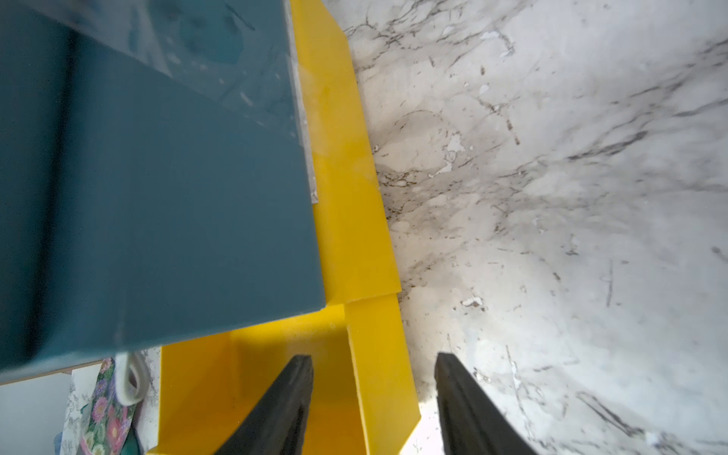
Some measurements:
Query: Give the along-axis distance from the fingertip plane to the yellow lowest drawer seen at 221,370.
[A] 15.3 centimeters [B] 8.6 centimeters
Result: [B] 8.6 centimeters
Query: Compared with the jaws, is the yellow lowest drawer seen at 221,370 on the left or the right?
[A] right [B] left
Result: [B] left
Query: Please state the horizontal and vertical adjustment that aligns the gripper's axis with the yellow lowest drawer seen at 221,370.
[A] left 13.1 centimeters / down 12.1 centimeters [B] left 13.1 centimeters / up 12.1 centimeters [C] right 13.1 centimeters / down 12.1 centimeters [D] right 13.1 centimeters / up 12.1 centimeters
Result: [A] left 13.1 centimeters / down 12.1 centimeters
